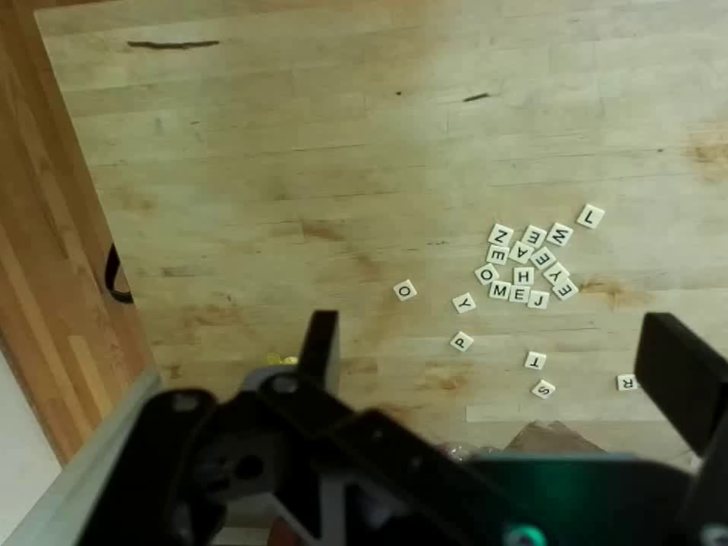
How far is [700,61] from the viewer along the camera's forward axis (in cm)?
43.7

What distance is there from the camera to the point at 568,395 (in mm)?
599

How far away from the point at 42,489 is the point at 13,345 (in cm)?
59.8

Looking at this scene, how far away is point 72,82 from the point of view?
518mm

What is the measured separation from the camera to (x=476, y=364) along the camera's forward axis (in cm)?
59.8

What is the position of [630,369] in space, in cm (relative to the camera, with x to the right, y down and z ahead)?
(27.9, 10.1, 57.4)

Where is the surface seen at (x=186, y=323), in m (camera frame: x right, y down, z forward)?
(-0.198, 0.056, 0.627)

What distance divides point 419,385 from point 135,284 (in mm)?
331

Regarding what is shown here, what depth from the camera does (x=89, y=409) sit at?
202.0 centimetres

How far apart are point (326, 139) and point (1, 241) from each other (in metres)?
1.62

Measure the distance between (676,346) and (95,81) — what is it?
1.748 ft

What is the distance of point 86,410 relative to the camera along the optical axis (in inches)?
79.74

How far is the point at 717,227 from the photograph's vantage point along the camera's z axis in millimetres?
495

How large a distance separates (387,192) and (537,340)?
0.729 ft

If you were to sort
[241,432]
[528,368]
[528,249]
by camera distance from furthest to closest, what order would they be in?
[528,368]
[528,249]
[241,432]

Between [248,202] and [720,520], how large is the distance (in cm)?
51.4

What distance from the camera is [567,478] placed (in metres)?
0.09

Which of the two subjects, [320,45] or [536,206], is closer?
[320,45]

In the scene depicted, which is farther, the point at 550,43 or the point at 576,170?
the point at 576,170

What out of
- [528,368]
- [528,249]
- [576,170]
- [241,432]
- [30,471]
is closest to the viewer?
[241,432]

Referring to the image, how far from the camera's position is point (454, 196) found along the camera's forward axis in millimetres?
517

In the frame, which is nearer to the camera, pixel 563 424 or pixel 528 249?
pixel 528 249

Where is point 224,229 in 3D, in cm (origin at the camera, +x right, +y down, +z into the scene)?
(-14.1, -4.4, 56.6)
